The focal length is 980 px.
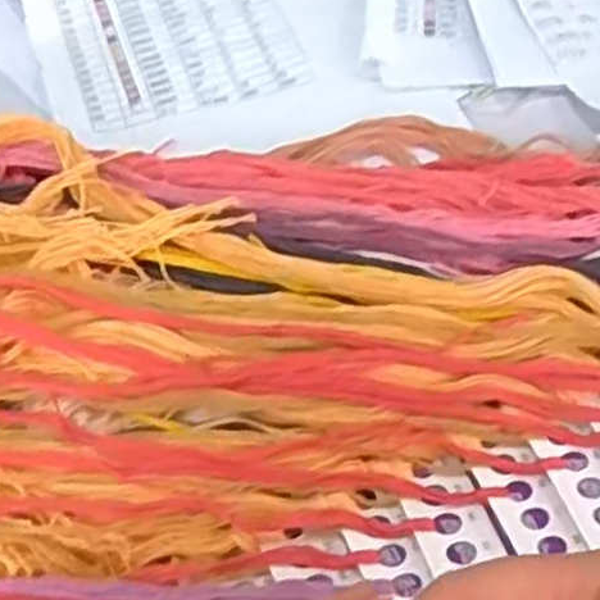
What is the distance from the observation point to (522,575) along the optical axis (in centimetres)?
25.0

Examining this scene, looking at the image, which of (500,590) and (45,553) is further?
(45,553)

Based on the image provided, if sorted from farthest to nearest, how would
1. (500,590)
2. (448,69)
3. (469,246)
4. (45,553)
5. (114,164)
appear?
(448,69)
(114,164)
(469,246)
(45,553)
(500,590)

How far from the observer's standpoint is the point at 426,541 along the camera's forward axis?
37.0cm

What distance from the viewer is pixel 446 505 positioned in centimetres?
37.9

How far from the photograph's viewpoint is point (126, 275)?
43.7 cm

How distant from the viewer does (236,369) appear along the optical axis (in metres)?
0.396

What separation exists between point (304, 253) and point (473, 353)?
0.089 meters

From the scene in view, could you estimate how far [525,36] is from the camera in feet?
1.836

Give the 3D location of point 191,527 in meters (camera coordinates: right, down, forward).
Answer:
(-0.040, 0.085, 0.371)

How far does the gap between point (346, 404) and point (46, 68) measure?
0.294 metres

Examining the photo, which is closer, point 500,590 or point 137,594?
point 500,590

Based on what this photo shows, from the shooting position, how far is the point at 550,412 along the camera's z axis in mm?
394

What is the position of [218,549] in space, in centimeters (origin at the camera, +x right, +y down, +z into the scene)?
(-3.0, 9.4, 37.2)

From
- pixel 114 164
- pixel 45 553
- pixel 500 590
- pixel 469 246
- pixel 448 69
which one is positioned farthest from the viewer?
pixel 448 69

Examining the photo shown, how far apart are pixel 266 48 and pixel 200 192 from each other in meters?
0.140

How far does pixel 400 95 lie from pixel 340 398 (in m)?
0.216

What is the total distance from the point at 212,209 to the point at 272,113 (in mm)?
111

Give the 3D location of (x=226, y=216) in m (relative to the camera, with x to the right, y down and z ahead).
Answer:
(-0.032, -0.037, 0.452)

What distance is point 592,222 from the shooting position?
0.456 m

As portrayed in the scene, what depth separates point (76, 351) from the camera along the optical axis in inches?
15.48

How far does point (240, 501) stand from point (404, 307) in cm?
10.7

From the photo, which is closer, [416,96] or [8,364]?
[8,364]
